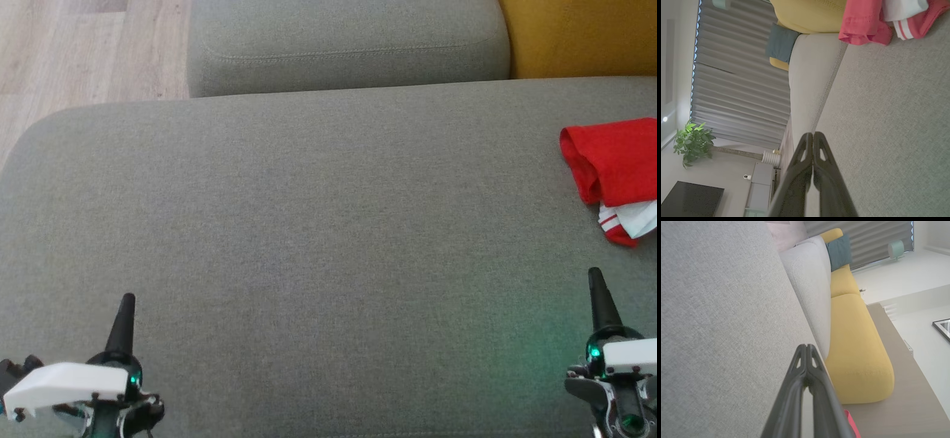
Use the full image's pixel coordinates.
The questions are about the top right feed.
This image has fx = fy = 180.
line length the garment @ (870,9) to the dark screen @ (682,212) ... 3.14 meters
depth separation the dark screen @ (682,212) to the surface at (786,125) ... 1.88 meters
depth at the potted plant @ (693,142) ... 3.21 meters
the surface at (925,180)–the potted plant @ (693,142) distance ... 3.75 meters
depth of the garment @ (870,9) ... 0.18 meters
the surface at (905,143) depth ... 0.16 meters
depth gap the surface at (708,182) vs the surface at (916,78) ... 2.80 meters
sensor-to-surface at (925,180) distance ... 0.14 meters
